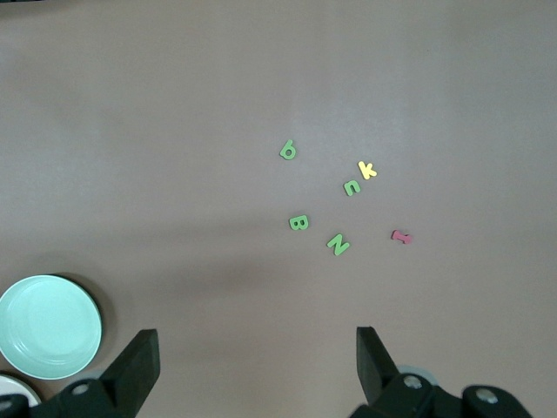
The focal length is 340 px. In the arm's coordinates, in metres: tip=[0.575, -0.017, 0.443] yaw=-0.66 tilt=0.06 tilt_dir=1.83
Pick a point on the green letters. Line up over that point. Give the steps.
Green letters: at (298, 224)
Where the gripper would land: (283, 223)
Offset right in the picture ≈ 0.027 m
Offset up in the picture ≈ -0.002 m
Picture right, in the arm's axes = (cos(yaw), sin(yaw)) = (cos(-0.66), sin(-0.66)) = (0.790, -0.613)
Picture up, in the arm's axes = (-sin(yaw), cos(yaw)) = (0.613, 0.790)
Move = offset right × picture right + offset up × picture up = 0.027 × (0.790, -0.613) + (-0.002) × (0.613, 0.790) = (0.020, -0.018) m
Goal = tip + move = (0.575, -0.017) + (0.020, -0.018) = (0.595, -0.035) m
Distance to move = √(0.020² + (-0.018)²) = 0.027 m
Lined up to begin with (within 0.02 m)? 0.027 ≥ 0.02, so no
